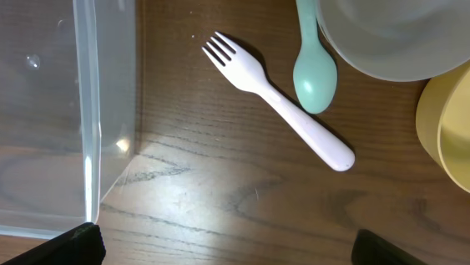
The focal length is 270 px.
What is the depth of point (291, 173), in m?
0.245
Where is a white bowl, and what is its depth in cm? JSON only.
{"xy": [401, 33], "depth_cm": 20.4}
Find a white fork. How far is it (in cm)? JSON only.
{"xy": [280, 105], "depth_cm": 22.2}
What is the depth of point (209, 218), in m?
0.264
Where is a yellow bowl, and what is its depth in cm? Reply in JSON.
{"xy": [460, 133], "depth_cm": 22.1}
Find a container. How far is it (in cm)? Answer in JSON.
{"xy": [84, 109], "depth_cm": 23.4}
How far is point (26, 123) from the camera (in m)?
0.240
